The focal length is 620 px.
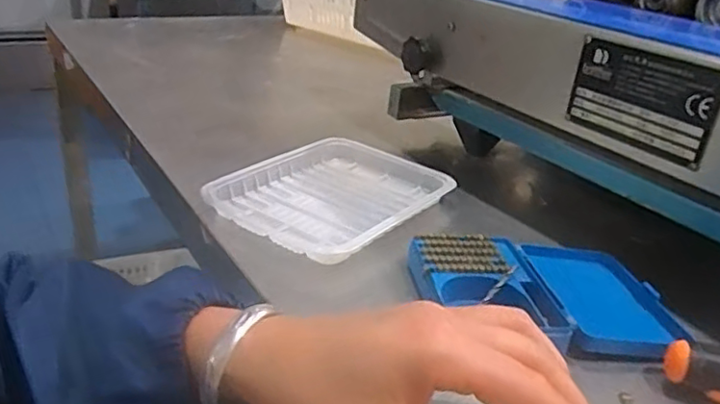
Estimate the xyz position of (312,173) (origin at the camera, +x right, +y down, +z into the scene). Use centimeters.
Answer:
(-4.3, -2.5, 54.5)

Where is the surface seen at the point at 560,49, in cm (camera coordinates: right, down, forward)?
(22.3, -17.1, 70.2)

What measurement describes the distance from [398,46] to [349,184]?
21.2 cm

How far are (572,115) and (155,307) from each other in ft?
1.172

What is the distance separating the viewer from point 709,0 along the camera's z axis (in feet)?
1.891

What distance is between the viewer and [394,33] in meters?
0.679

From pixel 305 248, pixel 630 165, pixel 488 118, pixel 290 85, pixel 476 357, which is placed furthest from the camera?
pixel 290 85

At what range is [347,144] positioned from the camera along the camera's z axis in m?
0.580

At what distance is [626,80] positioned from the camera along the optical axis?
17.68 inches

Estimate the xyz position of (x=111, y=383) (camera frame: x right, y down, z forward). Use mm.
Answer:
(-111, 81, 269)

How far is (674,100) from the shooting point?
421 mm

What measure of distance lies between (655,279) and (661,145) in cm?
13.7

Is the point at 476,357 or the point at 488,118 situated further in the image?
the point at 488,118

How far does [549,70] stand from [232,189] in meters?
0.421

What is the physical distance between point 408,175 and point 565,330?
9.28 inches

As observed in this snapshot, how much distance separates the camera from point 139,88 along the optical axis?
2.613 ft

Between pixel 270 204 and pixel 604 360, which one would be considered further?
pixel 270 204

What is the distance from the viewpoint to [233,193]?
1.599 ft

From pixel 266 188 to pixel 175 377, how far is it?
0.251m

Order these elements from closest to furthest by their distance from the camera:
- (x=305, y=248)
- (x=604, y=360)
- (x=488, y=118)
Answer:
1. (x=604, y=360)
2. (x=305, y=248)
3. (x=488, y=118)

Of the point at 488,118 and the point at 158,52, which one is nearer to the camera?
the point at 488,118

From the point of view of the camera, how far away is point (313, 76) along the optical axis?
0.882 metres

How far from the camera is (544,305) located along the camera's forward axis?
383mm
